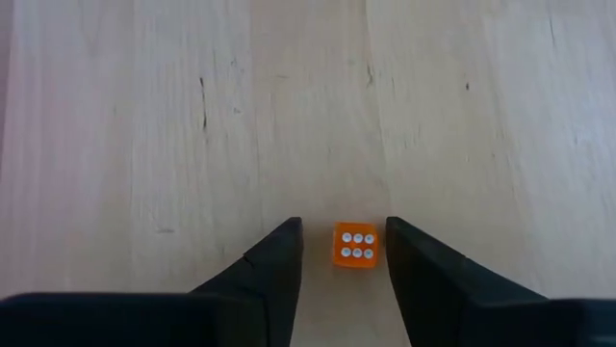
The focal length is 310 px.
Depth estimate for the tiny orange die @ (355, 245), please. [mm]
106 millimetres

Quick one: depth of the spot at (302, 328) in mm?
110 millimetres

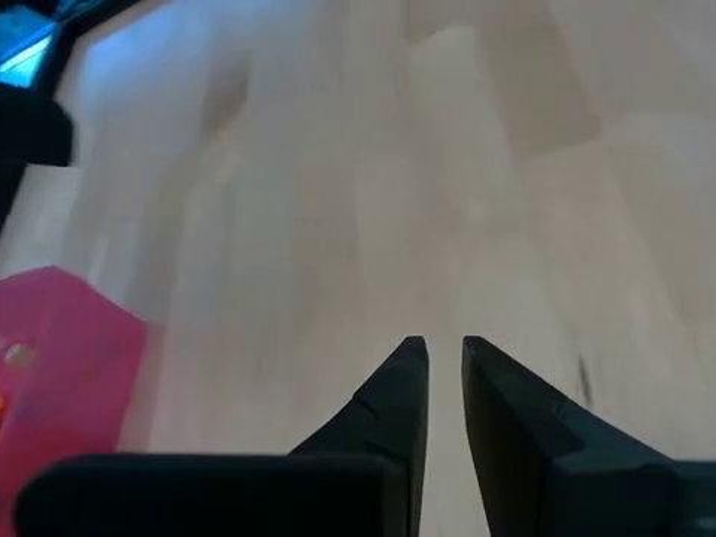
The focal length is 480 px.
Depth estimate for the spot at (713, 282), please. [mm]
199 millimetres

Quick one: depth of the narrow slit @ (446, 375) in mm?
233 millimetres

